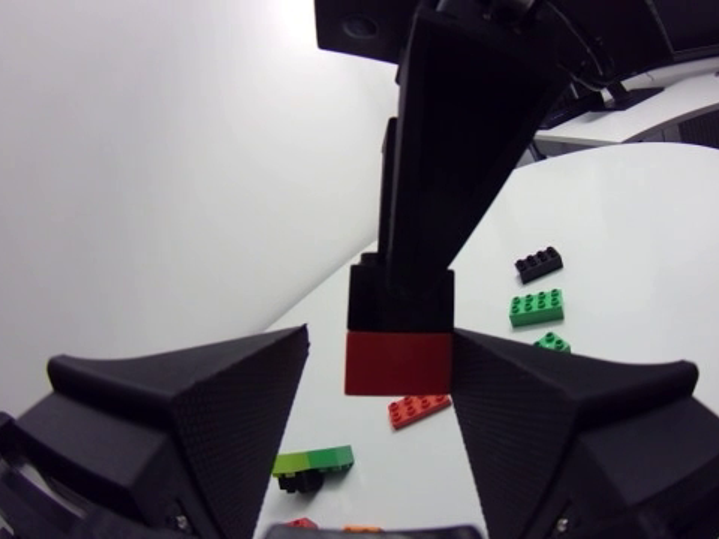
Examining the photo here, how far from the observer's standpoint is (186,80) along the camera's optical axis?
626 millimetres

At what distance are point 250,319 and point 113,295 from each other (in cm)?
31.5

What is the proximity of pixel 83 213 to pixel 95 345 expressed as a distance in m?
0.26

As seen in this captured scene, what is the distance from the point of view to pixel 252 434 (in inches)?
2.61

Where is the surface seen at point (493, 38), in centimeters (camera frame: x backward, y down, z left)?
(-7.0, -6.1, -3.6)

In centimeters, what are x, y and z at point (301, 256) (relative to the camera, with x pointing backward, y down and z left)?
(-82.4, -3.0, 14.1)

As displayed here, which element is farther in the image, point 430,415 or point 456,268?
point 456,268

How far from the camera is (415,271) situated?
9.1 centimetres

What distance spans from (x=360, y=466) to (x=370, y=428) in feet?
0.16

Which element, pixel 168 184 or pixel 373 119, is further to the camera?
pixel 373 119

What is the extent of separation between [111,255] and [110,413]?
67.7 centimetres

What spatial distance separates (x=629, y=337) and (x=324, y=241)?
724 mm

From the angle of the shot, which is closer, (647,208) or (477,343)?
(477,343)

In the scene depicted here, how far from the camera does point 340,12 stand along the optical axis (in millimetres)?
114

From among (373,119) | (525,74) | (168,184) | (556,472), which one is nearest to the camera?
(556,472)

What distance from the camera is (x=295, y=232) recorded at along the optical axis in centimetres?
81.5

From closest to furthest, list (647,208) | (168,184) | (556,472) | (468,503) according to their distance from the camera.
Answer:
1. (556,472)
2. (468,503)
3. (647,208)
4. (168,184)

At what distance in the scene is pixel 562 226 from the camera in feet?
1.59

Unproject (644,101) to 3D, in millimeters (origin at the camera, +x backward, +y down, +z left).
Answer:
(-814, -607, -1070)

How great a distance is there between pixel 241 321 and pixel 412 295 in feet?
2.29

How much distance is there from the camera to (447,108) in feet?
0.27

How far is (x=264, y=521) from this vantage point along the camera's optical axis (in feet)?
0.88

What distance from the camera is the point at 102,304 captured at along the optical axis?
529mm
